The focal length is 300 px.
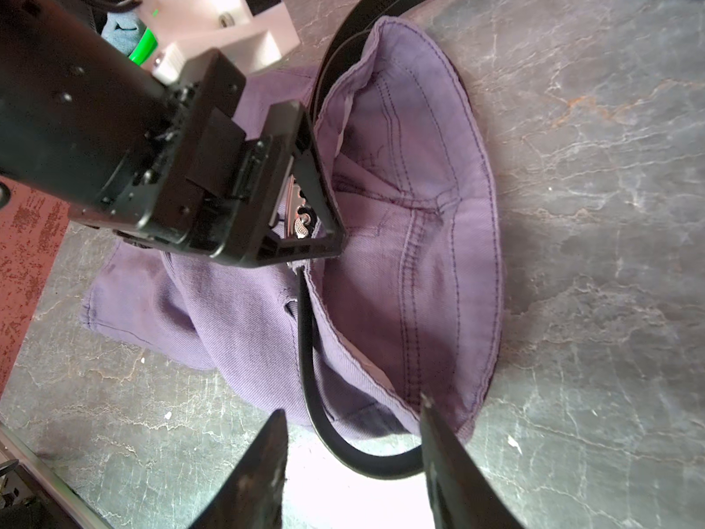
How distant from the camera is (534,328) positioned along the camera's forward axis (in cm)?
19.7

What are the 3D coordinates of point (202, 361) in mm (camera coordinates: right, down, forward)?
(-140, 85, 278)

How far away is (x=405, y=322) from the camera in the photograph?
21.0cm

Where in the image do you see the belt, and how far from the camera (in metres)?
(306, 348), 0.178 metres

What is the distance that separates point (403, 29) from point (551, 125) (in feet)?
0.432

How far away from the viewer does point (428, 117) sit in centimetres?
23.9

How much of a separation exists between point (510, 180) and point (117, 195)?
0.796ft

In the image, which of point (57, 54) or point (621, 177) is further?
point (621, 177)

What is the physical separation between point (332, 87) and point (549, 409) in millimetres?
251

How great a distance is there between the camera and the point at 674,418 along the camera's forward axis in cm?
16.0

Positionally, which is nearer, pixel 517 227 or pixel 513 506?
pixel 513 506

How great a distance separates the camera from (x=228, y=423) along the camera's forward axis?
0.284m

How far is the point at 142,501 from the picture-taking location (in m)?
0.307

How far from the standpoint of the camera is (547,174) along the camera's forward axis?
0.712 feet

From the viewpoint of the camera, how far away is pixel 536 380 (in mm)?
190

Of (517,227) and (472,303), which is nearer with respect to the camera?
(472,303)

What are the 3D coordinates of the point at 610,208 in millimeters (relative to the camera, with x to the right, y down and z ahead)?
(170, -34, 195)

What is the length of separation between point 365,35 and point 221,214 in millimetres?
223
